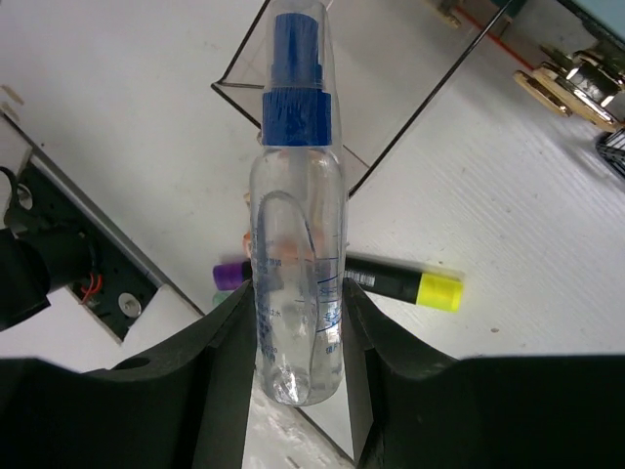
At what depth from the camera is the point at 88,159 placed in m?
0.388

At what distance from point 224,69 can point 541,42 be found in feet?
0.750

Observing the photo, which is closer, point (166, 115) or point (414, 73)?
point (414, 73)

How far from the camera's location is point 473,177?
0.910 feet

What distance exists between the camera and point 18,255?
1.071 feet

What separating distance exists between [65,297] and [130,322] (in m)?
0.102

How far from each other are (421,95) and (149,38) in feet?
0.763

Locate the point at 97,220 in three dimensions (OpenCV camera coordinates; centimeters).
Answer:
(-23.1, -1.8, 40.8)

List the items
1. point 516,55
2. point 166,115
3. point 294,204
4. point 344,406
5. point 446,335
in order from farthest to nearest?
point 344,406 → point 166,115 → point 446,335 → point 516,55 → point 294,204

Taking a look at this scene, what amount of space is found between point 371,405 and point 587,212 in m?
0.264

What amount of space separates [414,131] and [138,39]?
24.8cm

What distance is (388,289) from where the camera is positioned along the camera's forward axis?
311 mm

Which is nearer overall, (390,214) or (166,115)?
(390,214)

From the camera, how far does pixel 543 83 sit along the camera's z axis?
0.154 meters

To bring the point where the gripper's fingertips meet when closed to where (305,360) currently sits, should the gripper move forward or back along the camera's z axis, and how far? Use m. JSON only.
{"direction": "back", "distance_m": 0.020}

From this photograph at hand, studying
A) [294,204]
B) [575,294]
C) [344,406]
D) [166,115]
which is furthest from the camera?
[344,406]

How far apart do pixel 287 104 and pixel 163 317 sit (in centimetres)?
36.9

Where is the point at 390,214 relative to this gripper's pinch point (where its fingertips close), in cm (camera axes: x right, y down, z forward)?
(6.5, -3.7, 15.6)

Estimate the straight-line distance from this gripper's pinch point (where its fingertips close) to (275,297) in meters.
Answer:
0.026

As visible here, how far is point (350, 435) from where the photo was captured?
0.389m

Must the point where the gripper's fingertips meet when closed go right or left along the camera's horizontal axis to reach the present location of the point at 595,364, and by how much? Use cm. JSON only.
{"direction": "right", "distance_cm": 2.9}

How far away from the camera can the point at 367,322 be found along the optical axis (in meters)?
0.097

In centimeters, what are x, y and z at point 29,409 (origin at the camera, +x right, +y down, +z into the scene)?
(-2.5, 1.5, 3.4)

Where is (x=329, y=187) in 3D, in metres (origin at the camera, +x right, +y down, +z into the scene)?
(0.005, -0.015, 0.118)

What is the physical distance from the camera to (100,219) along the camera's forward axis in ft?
1.337

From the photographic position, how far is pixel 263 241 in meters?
0.121

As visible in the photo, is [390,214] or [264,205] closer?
[264,205]
